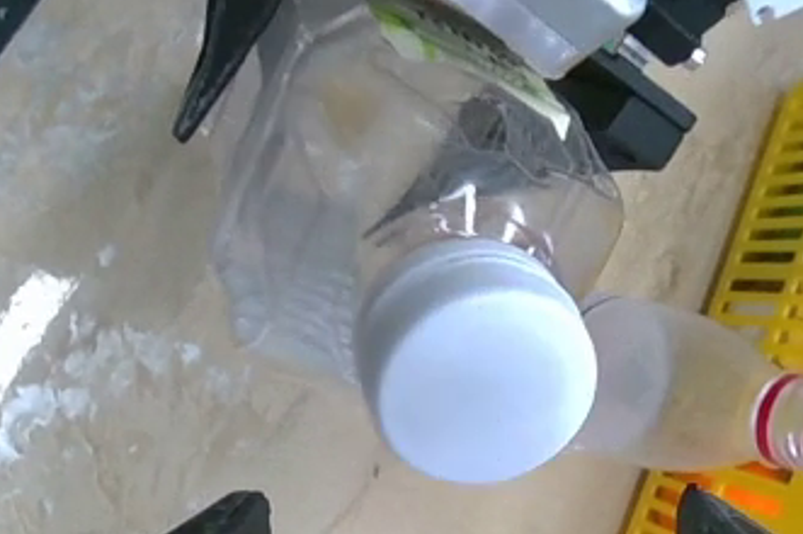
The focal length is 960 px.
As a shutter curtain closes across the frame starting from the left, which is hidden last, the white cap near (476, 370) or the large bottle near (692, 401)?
the large bottle

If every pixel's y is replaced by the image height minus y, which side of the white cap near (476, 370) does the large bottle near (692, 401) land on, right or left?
right

